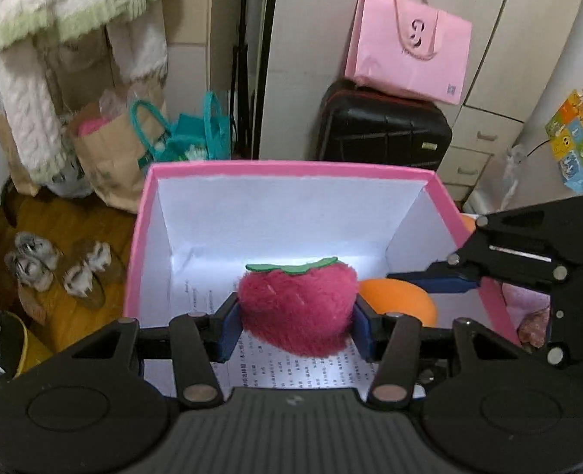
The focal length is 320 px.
**Find how much deeper the spot at (49, 79) is than the open pink box at (290, 170) in this image.**
0.604 m.

**Find how much deeper the spot at (466, 197) is than the spot at (252, 453) in this image.**
1.254 m.

**Find how much deeper the spot at (73, 219) is than the spot at (341, 72) in this image.**
0.167 m.

**Find how much deeper the spot at (530, 149) is than the spot at (355, 170) in this image.**
0.755 m.

